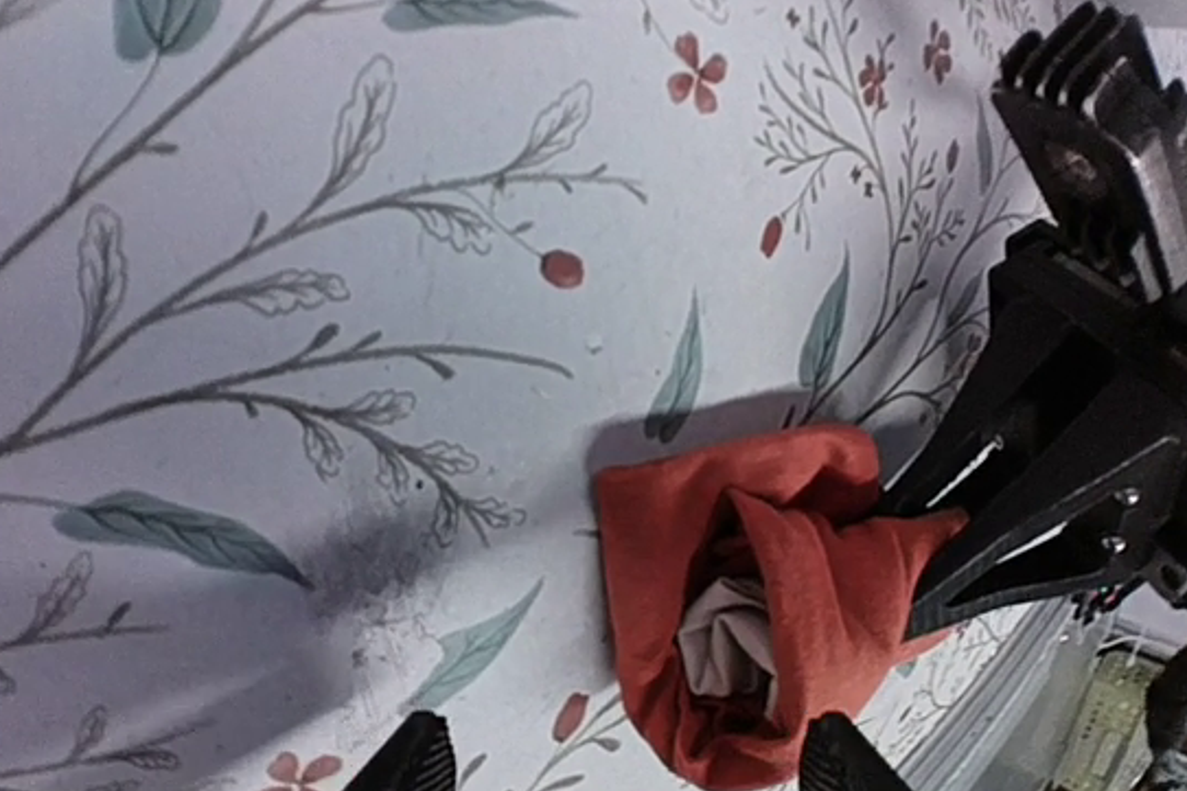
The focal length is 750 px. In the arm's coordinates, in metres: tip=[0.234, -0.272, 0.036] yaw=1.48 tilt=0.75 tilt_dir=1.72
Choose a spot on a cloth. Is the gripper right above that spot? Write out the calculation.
Cloth: at (771, 511)
Spot straight below the gripper: (497, 644)
Gap right in the image ≈ 0.043 m
Gap up in the image ≈ 0.018 m
Image right, in the arm's axes = (cos(yaw), sin(yaw)) = (cos(1.48), sin(1.48)) = (0.091, 0.996)
Image up, in the arm's axes = (-sin(yaw), cos(yaw)) = (-0.996, 0.091)
Move = gap right × image right + gap up × image up = 0.043 × (0.091, 0.996) + 0.018 × (-0.996, 0.091) = (-0.014, 0.044) m
New position = tip + move = (0.234, -0.272) + (-0.014, 0.044) = (0.220, -0.228) m
Distance to move = √((-0.014)² + 0.044²) = 0.046 m
Lined up (within 0.02 m)? 0.046 ≥ 0.02, so no
